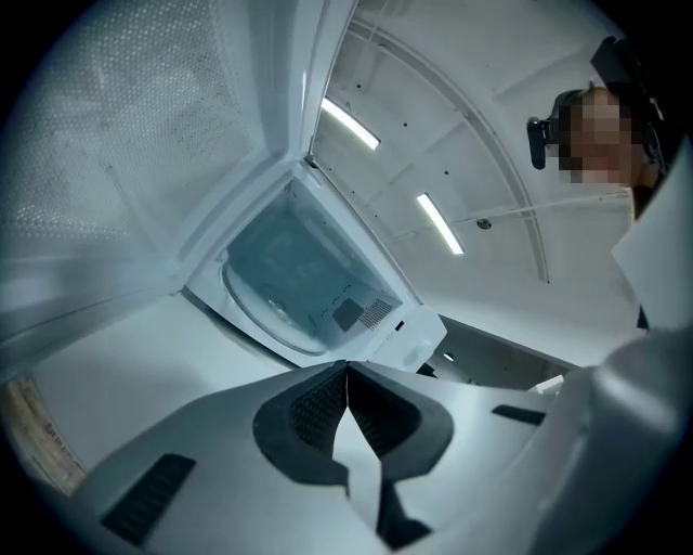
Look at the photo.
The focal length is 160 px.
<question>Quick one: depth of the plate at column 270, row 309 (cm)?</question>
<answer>Maybe 27.8 centimeters.</answer>
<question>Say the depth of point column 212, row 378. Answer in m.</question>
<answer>Depth: 0.122 meters.</answer>
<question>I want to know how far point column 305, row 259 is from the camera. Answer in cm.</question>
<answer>It's 45.4 centimeters away.</answer>
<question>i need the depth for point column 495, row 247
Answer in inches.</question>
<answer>About 92.1 inches.</answer>
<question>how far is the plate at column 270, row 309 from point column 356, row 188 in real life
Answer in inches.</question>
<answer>roughly 185.0 inches</answer>
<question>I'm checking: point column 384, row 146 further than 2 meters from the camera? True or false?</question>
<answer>True</answer>
